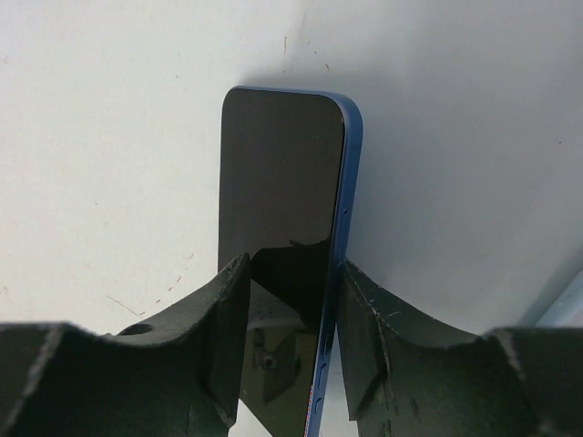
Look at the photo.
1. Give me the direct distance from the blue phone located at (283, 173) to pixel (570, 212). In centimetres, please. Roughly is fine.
9 centimetres.
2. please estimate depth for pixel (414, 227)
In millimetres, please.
134 millimetres.
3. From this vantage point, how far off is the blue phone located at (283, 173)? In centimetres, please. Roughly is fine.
13 centimetres.
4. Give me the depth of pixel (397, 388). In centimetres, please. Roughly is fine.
6 centimetres.
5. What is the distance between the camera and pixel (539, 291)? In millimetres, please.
121 millimetres.
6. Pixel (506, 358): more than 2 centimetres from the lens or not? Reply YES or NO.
YES.
